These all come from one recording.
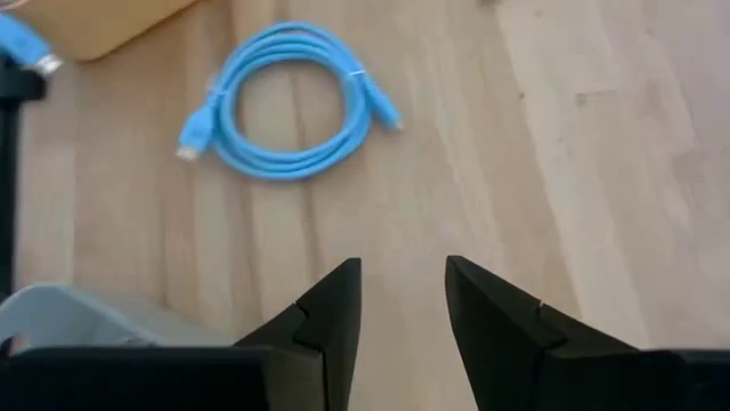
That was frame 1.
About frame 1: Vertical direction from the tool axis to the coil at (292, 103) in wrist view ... Up
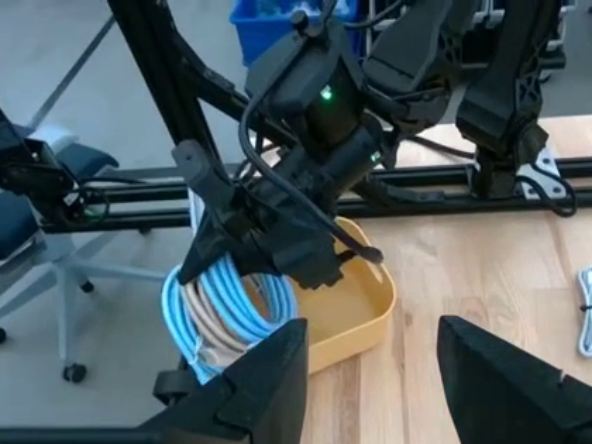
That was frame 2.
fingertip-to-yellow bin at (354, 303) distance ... 422mm
